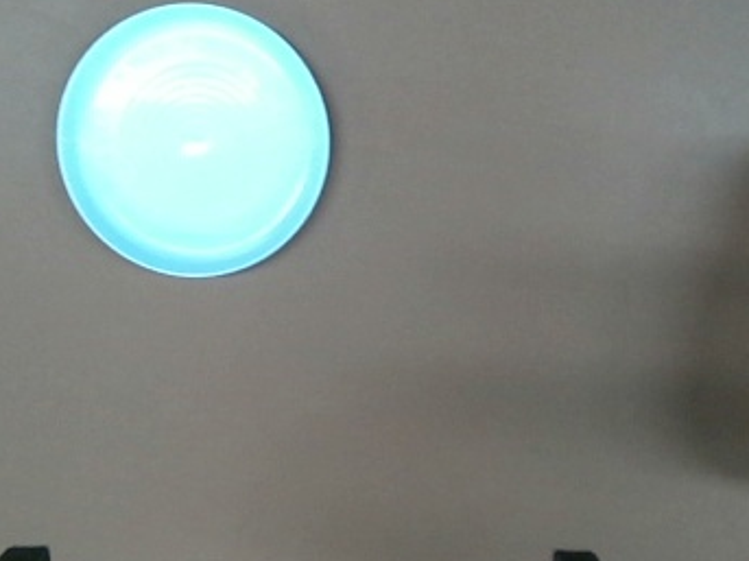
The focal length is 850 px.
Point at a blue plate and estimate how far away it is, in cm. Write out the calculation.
Location: (195, 116)
Edges: (57, 140), (328, 140)
Span in the image = 328 − 57 = 271 px
True span ≈ 18.4 cm
Distance = focal length × true span / span in the image = 850 × 18.4 / 271 = 57.7 cm
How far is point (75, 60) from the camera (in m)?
0.582
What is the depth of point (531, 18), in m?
0.582
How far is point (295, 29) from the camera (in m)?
0.581
